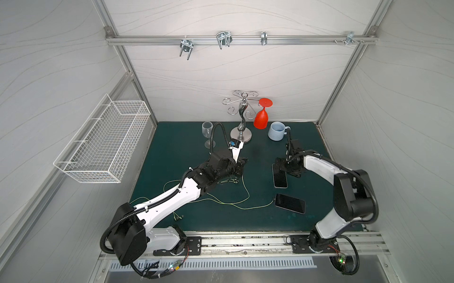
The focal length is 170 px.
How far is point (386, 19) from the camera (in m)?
0.76
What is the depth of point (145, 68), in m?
0.95
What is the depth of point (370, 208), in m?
0.48
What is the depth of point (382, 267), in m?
0.71
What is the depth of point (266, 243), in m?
0.77
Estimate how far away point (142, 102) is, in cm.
76.6
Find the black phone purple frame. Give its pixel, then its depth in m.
(284, 201), 1.062 m
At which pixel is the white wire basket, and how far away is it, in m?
(102, 150), 0.697 m
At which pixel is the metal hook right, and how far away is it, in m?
(350, 37), 0.780 m
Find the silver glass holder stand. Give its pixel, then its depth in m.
(242, 104), 0.947 m
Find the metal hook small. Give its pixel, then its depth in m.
(264, 40), 0.796 m
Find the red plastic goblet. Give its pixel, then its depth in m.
(261, 117), 0.991 m
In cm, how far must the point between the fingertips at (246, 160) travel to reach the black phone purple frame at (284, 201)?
48.6
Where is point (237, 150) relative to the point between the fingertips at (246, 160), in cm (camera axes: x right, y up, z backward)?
-4.3, 4.9, 9.0
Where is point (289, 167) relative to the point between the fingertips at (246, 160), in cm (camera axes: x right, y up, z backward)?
20.6, -4.3, -4.8
